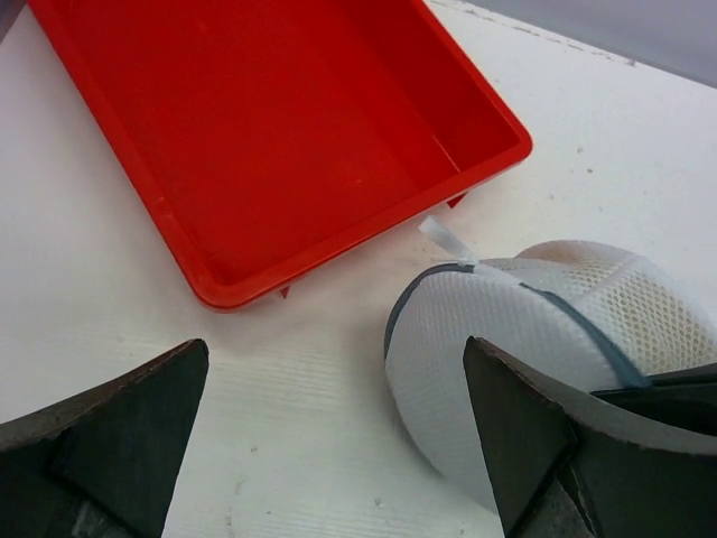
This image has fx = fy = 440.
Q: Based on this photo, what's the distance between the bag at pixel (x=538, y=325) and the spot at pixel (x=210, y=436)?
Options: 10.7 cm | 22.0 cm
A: 22.0 cm
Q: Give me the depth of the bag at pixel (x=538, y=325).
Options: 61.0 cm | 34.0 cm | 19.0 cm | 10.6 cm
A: 19.0 cm
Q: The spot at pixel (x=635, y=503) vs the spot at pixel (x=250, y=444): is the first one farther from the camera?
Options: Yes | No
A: No
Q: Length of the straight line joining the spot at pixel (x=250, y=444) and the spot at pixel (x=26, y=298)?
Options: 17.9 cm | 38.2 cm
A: 17.9 cm
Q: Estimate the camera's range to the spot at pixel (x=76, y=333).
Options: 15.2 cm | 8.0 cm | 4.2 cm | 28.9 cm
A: 28.9 cm
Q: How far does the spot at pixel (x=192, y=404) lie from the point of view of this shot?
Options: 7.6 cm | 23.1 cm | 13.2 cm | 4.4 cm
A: 13.2 cm
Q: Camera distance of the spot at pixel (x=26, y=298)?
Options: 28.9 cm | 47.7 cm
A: 28.9 cm
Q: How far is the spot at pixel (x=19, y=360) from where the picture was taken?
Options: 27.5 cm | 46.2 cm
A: 27.5 cm
